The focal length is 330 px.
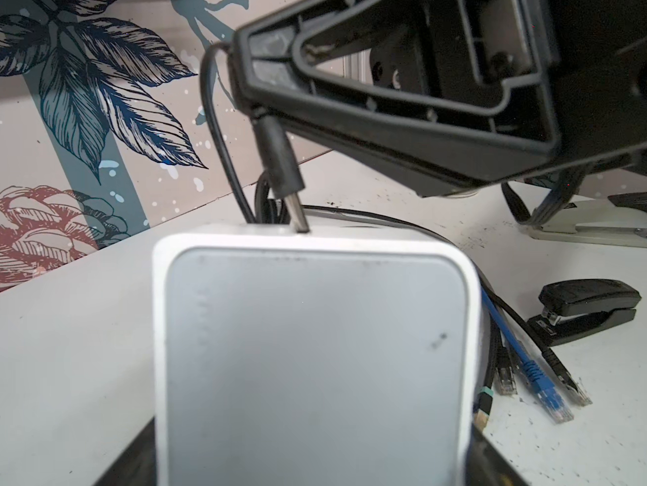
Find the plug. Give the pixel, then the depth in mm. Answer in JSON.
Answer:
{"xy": [279, 163], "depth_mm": 78}

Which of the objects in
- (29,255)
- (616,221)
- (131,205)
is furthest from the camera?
(131,205)

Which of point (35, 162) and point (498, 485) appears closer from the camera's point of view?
point (498, 485)

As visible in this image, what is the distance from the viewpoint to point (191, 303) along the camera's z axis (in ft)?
0.224

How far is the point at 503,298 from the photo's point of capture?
38.1cm

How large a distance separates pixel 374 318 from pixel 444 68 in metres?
0.071

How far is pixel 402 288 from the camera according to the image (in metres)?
0.072

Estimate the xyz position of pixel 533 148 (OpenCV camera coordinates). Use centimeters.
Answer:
(5.1, -2.2, 8.4)

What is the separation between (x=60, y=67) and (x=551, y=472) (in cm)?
68.4

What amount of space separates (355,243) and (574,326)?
1.184 feet

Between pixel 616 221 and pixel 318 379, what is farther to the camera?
pixel 616 221

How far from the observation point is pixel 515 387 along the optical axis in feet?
0.937

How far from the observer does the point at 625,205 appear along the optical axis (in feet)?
1.436

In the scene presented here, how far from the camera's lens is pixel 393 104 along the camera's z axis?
0.269 ft

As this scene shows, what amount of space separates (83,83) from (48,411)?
0.420 metres

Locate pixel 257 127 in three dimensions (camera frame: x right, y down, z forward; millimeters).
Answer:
(-16, -26, 79)

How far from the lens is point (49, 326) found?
0.377 meters

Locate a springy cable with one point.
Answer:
[216, 140]

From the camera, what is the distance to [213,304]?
0.069 metres
